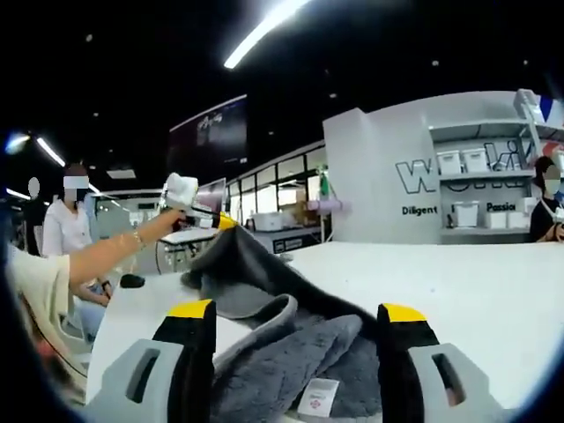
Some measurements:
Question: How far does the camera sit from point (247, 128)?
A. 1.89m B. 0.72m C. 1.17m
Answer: B. 0.72m

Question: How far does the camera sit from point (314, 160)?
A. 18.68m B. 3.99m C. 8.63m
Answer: B. 3.99m

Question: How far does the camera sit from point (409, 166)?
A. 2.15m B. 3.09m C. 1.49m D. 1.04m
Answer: A. 2.15m

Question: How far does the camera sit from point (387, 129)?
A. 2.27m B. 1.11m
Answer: A. 2.27m

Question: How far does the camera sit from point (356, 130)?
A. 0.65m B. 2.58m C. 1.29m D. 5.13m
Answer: B. 2.58m

